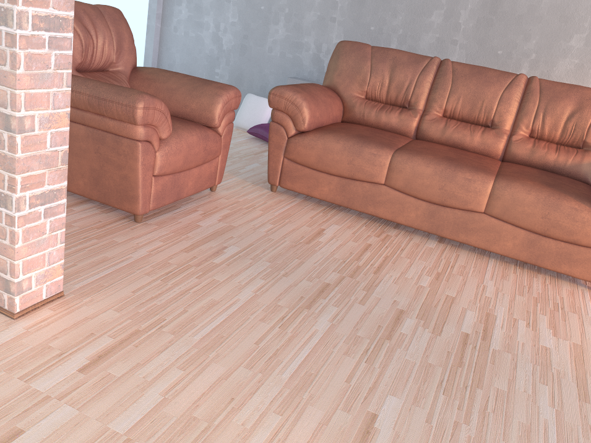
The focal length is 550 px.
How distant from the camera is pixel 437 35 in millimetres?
4445

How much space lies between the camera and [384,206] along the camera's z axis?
316 cm

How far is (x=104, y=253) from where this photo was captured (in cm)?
227

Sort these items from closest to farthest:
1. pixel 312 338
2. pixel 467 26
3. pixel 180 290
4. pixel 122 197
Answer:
pixel 312 338
pixel 180 290
pixel 122 197
pixel 467 26

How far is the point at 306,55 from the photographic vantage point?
4.91m

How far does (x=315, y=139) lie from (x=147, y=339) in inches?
70.3

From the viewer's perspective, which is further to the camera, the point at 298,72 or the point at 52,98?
the point at 298,72

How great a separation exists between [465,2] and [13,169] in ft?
12.5

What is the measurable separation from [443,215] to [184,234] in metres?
1.42

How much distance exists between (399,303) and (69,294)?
1.31m

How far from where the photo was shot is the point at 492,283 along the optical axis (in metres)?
2.73

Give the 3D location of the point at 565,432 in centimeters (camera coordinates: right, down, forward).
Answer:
(84, 66, 173)

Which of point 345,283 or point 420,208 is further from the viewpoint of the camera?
point 420,208

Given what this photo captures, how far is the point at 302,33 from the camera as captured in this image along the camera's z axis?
16.0 ft

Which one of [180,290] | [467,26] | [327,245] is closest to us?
[180,290]

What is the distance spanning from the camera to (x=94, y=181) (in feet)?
8.53

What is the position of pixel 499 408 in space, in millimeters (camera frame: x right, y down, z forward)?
(656, 601, 1778)

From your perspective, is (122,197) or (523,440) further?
(122,197)

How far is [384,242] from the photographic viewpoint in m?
2.99

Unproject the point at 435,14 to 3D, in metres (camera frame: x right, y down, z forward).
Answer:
(1.13, -1.66, 4.41)

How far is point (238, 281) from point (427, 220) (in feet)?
4.28

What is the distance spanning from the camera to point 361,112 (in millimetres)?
3679

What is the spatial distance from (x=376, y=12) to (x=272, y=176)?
2058 mm
